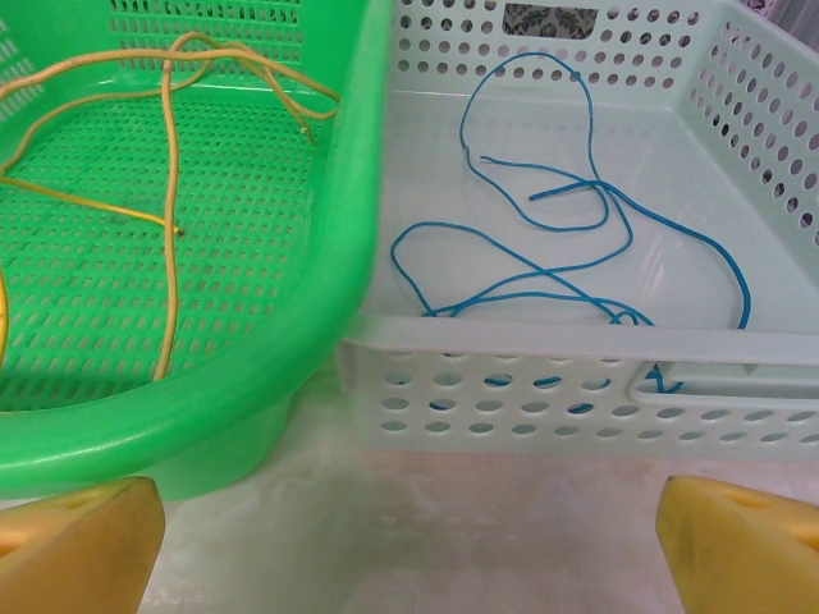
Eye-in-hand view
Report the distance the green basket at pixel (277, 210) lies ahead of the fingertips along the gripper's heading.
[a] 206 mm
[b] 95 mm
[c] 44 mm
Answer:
a
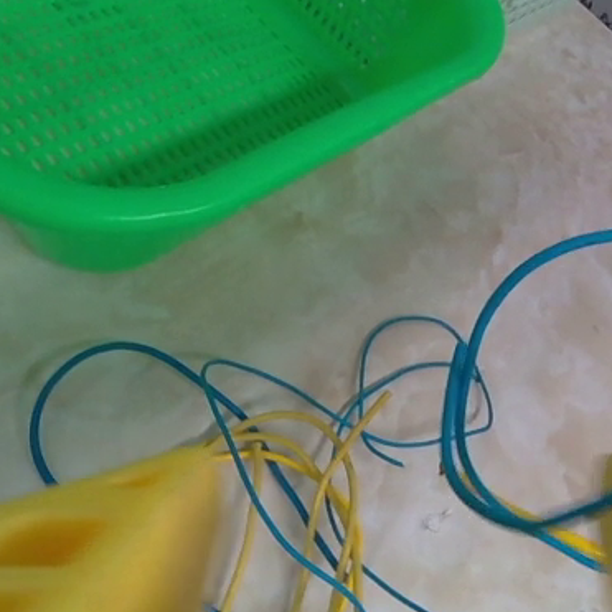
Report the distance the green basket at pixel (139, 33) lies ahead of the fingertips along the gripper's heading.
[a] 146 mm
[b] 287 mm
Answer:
b
